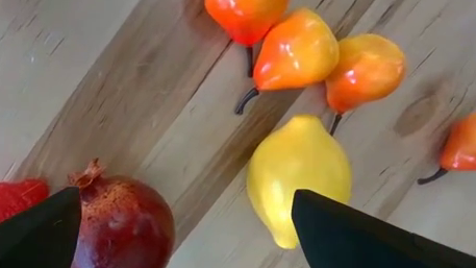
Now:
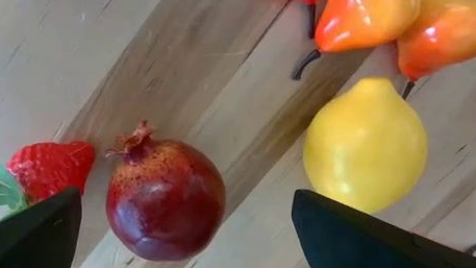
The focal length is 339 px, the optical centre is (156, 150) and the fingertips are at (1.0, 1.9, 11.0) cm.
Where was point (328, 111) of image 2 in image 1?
[267, 144]
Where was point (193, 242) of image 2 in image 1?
out of view
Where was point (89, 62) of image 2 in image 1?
[40, 101]
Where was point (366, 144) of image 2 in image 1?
[299, 175]
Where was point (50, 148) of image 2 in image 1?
[2, 189]
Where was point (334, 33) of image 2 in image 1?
[269, 76]
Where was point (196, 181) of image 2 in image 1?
[144, 219]
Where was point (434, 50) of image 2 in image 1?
[354, 90]
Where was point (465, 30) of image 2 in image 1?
[377, 74]
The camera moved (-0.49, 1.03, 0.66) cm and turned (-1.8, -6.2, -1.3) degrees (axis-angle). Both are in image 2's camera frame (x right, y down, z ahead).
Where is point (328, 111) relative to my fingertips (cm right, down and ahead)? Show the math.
Same point in image 1: (267, 144)
Lens distortion: small
Without the rotation = (267, 144) rotated by (1.8, 6.2, 1.3) degrees = (310, 136)
Disparity in y = 136 - 111 = 25 px
Pixels from centre = 136 - 150 = -14 px
Depth = (focal length · move down - pixels from centre · move ahead) / disparity = (339 · 1.03 - (-14) · 0.66) / 25 = (349.17 - (-9.24)) / 25 = 358.41 / 25 = 14.3 cm
Right of the camera = (x - centre x) · depth / focal length = (328 - 156) · 14.3 / 339 = 7.3 cm
Down from the camera = (y - centre y) · depth / focal length = (111 - 150) · 14.3 / 339 = -1.6 cm
Offset = (right, down, depth) - fingertips = (7.3, -1.6, 14.3) - (1.0, 1.9, 11.0) = (6.3, -3.5, 3.3) cm
Between the fingers? no
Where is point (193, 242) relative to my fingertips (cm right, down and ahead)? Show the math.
Same point in image 1: out of view, so can't triangulate
Depth by eye ≈ 12.2 cm
Right of the camera = (x - centre x) · depth / focal length = (193 - 156) · 12.2 / 339 = 1.3 cm
Down from the camera = (y - centre y) · depth / focal length = (242 - 150) · 12.2 / 339 = 3.3 cm
Offset = (right, down, depth) - fingertips = (1.3, 3.3, 12.2) - (1.0, 1.9, 11.0) = (0.3, 1.4, 1.2) cm
Between the fingers? maybe
